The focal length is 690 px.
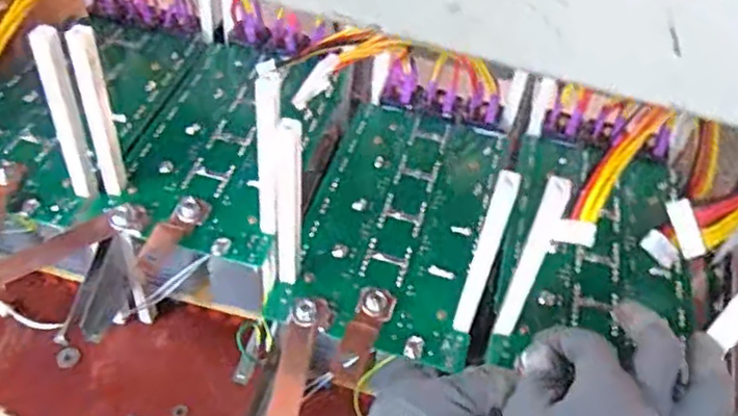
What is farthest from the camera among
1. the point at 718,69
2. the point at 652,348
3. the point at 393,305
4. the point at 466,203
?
the point at 466,203

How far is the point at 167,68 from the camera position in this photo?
60.3 cm

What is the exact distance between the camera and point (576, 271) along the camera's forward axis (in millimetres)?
482

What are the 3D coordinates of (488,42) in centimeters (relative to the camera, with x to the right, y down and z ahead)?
(3.1, -4.3, 18.1)

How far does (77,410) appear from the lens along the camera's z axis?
0.560 metres

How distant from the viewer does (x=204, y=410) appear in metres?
0.565

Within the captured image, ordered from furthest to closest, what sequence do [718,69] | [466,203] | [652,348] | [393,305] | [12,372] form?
1. [12,372]
2. [466,203]
3. [393,305]
4. [652,348]
5. [718,69]

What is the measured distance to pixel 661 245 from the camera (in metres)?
0.463

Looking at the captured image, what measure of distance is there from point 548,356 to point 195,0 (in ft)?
1.496

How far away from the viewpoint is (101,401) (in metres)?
0.566

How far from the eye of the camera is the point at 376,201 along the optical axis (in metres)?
0.510

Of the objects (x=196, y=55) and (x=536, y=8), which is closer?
(x=536, y=8)

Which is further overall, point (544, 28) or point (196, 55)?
point (196, 55)

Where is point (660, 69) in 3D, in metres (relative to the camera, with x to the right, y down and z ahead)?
(0.071, -0.034, 0.169)

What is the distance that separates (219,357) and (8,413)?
169mm

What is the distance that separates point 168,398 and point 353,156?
0.826 feet

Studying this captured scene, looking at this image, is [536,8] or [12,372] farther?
[12,372]

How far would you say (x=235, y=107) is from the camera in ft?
1.872

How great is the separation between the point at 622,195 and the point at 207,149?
325 mm

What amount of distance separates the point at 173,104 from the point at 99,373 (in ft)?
0.770

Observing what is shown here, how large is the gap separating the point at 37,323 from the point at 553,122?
1.562 ft

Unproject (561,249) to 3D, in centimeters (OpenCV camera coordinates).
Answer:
(13.6, 2.9, 48.9)

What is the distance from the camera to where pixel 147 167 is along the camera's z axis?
0.518 metres
